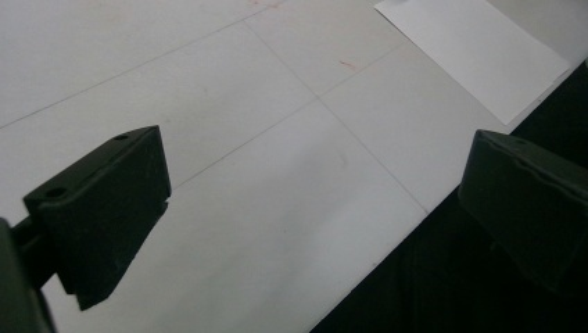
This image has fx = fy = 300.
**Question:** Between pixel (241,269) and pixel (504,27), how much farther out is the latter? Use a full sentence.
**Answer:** The depth offset of pixel (504,27) relative to pixel (241,269) is 4.4 inches.

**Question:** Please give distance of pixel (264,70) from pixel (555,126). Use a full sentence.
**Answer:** A string stretched from pixel (264,70) to pixel (555,126) would measure 9.2 inches.

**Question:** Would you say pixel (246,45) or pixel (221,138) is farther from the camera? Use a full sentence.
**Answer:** Looking at pixel (246,45) and pixel (221,138), the one further back is pixel (246,45).

